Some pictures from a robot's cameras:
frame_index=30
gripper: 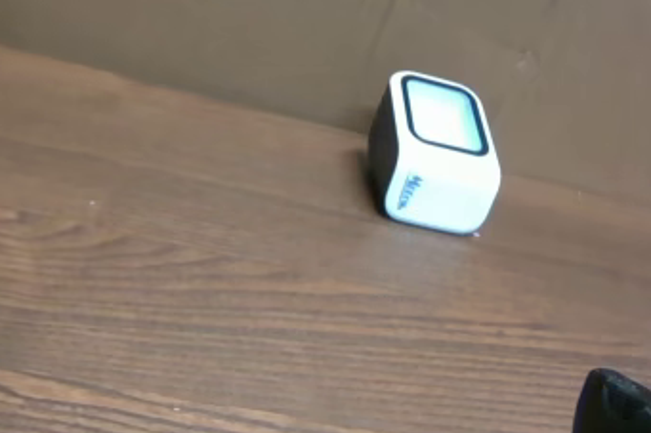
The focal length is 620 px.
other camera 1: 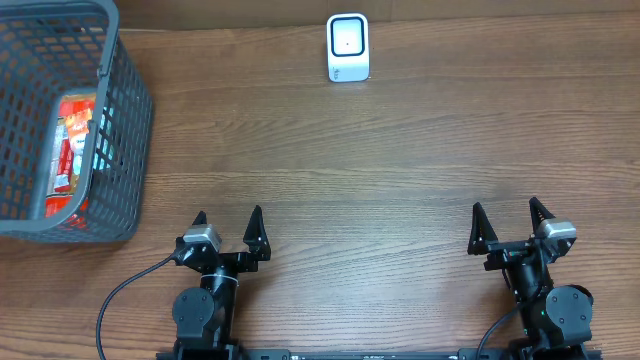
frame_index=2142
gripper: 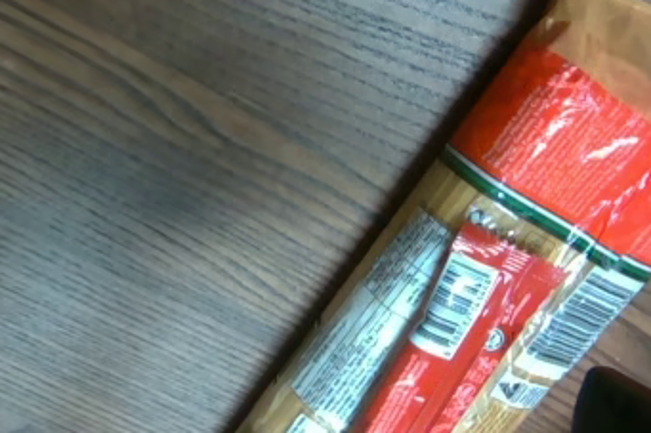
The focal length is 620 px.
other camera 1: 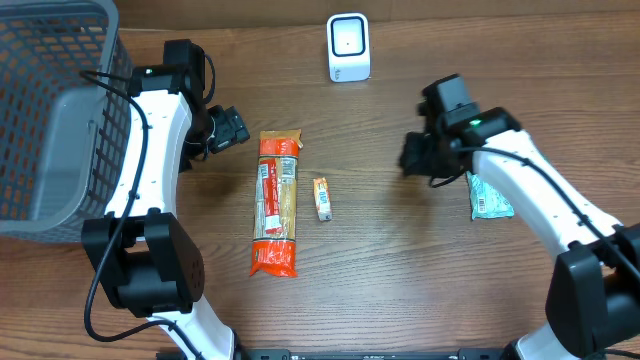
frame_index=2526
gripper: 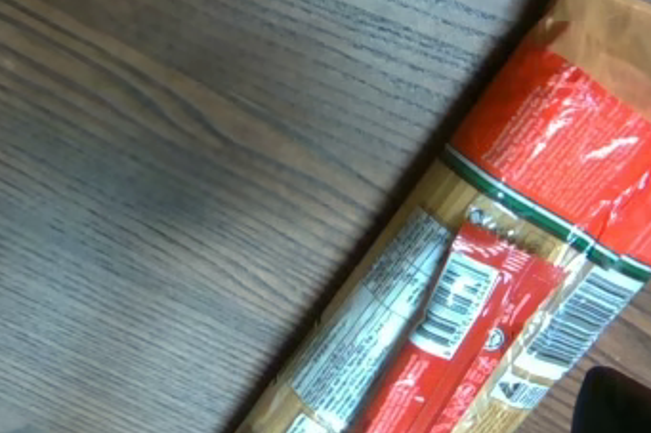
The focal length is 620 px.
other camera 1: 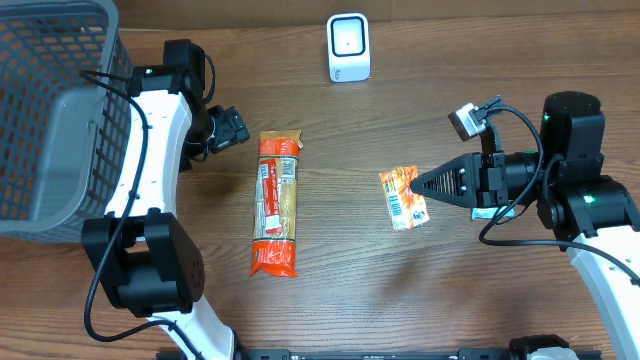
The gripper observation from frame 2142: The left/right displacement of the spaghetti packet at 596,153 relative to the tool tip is 106 mm to the right.
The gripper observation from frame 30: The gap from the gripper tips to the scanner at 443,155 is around 426 mm.
